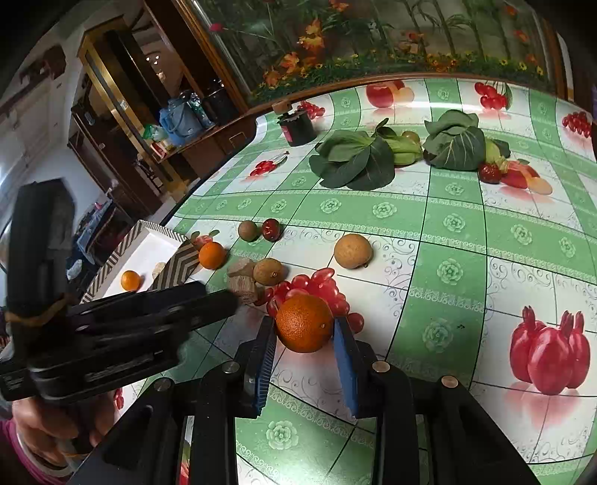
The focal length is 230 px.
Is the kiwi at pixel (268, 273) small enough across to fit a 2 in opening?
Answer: Yes
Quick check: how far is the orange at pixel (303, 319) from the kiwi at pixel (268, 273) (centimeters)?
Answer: 8.3
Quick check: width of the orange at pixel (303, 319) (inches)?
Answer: 1.1
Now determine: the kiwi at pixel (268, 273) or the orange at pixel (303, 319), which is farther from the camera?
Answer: kiwi
